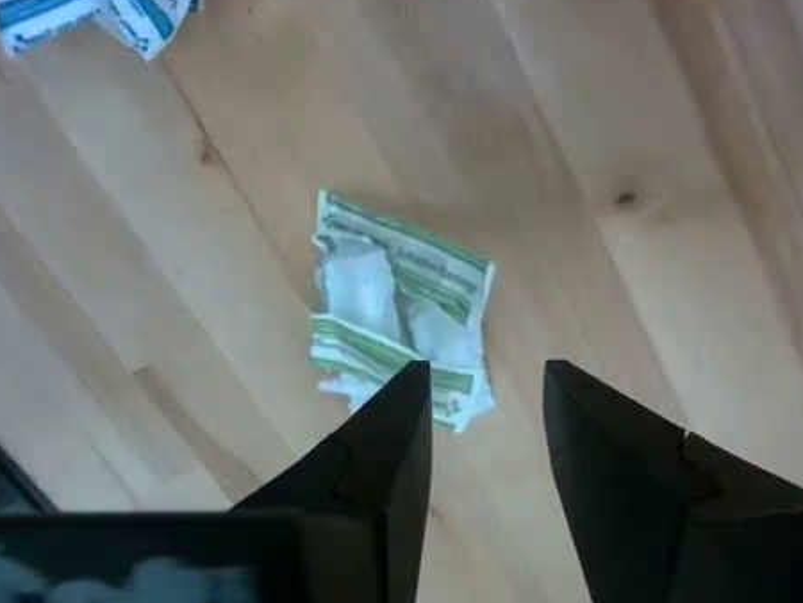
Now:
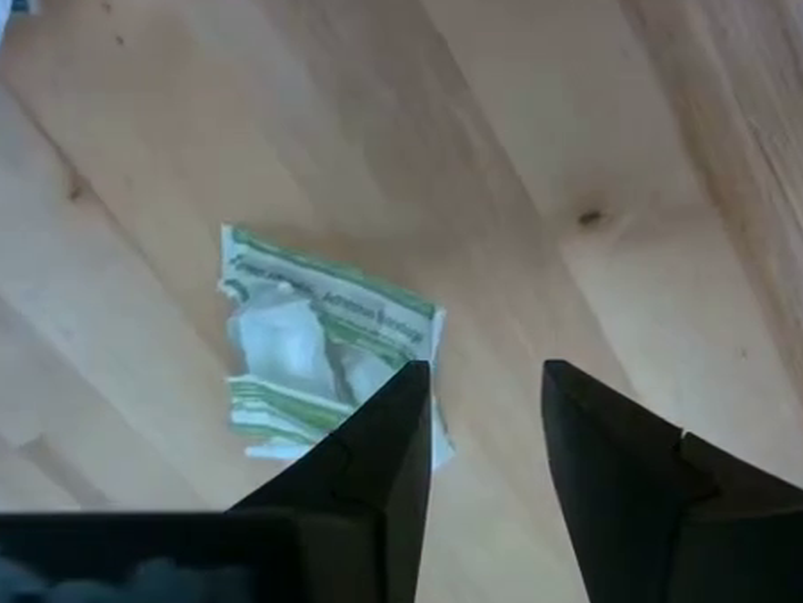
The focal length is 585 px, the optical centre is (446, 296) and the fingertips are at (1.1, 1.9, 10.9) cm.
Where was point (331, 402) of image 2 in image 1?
[394, 343]
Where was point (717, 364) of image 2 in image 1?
[733, 337]
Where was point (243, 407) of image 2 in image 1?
[321, 343]
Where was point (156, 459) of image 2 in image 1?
[241, 389]
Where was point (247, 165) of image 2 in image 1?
[344, 140]
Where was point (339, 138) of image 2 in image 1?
[421, 121]
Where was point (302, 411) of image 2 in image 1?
[371, 348]
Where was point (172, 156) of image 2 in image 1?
[286, 130]
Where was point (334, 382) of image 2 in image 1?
[398, 327]
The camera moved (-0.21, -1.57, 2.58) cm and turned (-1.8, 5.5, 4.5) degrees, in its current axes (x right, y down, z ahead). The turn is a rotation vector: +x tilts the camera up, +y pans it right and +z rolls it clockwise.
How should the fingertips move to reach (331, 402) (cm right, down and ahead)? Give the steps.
In image 1: (394, 343)
Lens distortion: small
With the camera's turn undone = (394, 343) rotated by (1.8, -5.5, -4.5) degrees = (340, 331)
Parallax in y = 331 - 402 = -71 px
Pixels from centre = 331 - 296 = 35 px
Depth = (focal length * move down - pixels from centre * move ahead) / parallax = (585 * (-1.57) - 35 * 2.58) / (-71) = (-918.45 - 90.3) / (-71) = -1008.75 / (-71) = 14.2 cm
Right of the camera = (x - centre x) * depth / focal length = (331 - 446) * 14.2 / 585 = -2.8 cm
Down from the camera = (y - centre y) * depth / focal length = (402 - 296) * 14.2 / 585 = 2.6 cm
From the fingertips = (right, down, depth) - fingertips = (-2.8, 2.6, 14.2) - (1.1, 1.9, 10.9) = (-3.9, 0.7, 3.3) cm
Between the fingers? no
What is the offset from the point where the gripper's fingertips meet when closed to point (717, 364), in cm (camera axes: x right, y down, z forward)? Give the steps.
In image 1: (733, 337)
Lens distortion: small
With the camera's turn undone = (733, 337) rotated by (1.8, -5.5, -4.5) degrees = (668, 298)
Parallax in y = 298 - 364 = -66 px
Pixels from centre = 298 - 296 = 2 px
Depth = (focal length * move down - pixels from centre * move ahead) / parallax = (585 * (-1.57) - 2 * 2.58) / (-66) = (-918.45 - 5.16) / (-66) = -923.61 / (-66) = 14.0 cm
Right of the camera = (x - centre x) * depth / focal length = (717 - 446) * 14.0 / 585 = 6.5 cm
Down from the camera = (y - centre y) * depth / focal length = (364 - 296) * 14.0 / 585 = 1.6 cm
From the fingertips = (right, down, depth) - fingertips = (6.5, 1.6, 14.0) - (1.1, 1.9, 10.9) = (5.4, -0.3, 3.1) cm
Between the fingers? no
